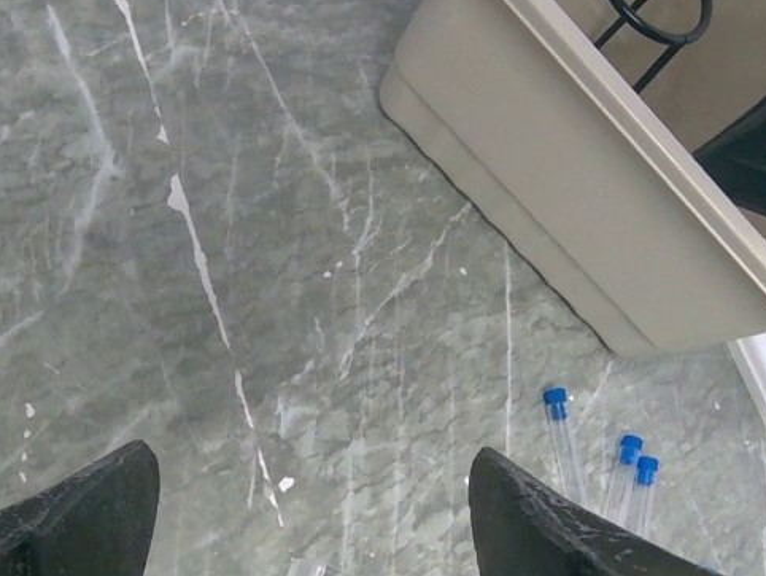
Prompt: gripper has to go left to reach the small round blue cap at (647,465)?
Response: No.

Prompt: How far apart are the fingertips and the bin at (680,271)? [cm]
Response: 29.9 cm.

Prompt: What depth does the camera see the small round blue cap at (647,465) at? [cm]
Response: 44.4 cm.

